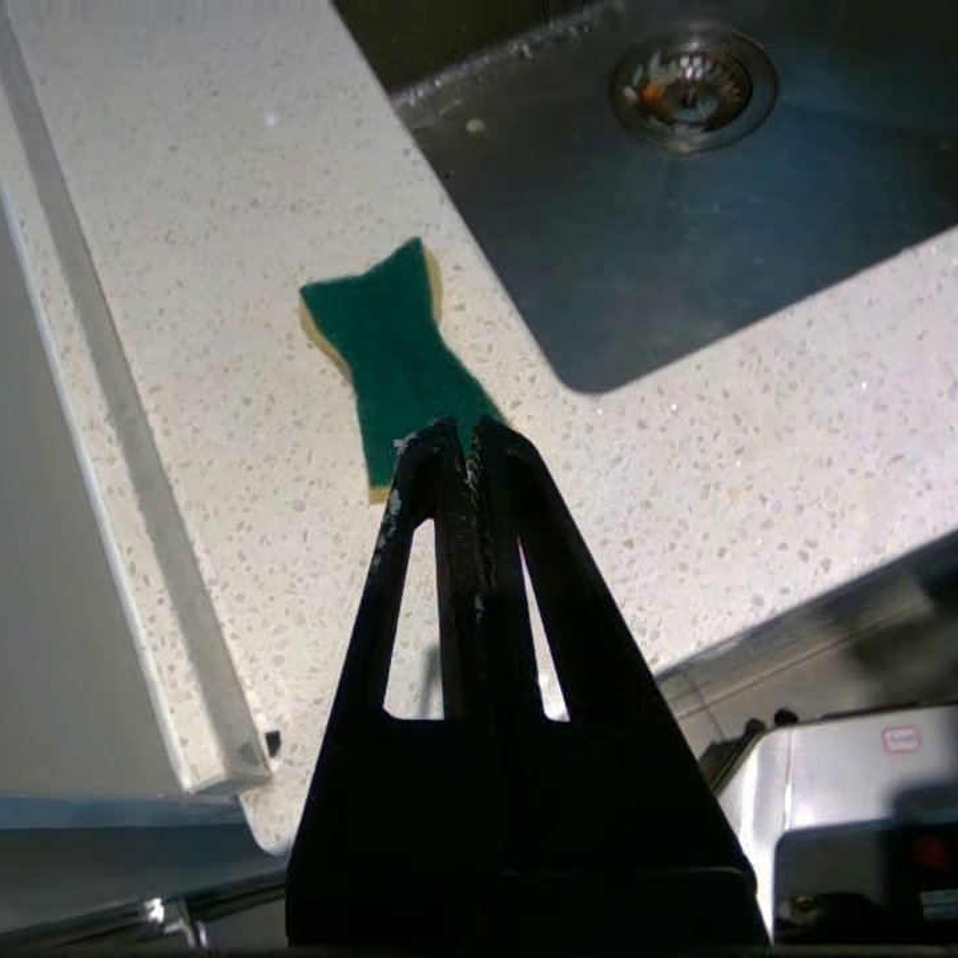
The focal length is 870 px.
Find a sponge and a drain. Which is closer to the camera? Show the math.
Sponge: pixel (370, 314), depth ≈ 33.6 cm
Drain: pixel (695, 77), depth ≈ 64.9 cm
Comparison: 33.6 < 64.9
Answer: sponge
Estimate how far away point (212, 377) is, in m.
0.360
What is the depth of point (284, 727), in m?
0.306
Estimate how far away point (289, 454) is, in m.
0.342
